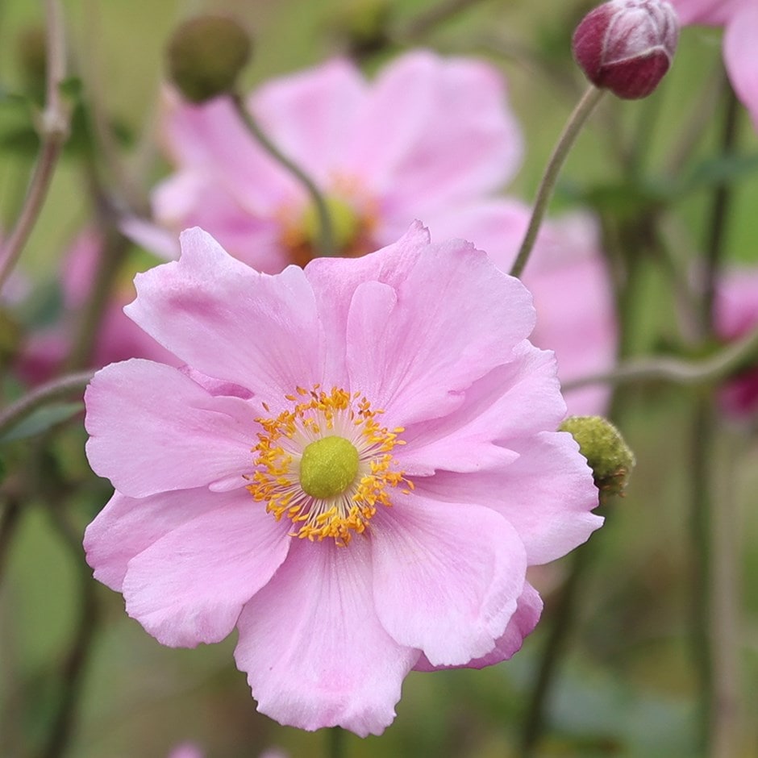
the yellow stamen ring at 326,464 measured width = 21 mm
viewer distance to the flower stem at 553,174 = 223 mm
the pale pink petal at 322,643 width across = 24 mm
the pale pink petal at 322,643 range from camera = 224 mm
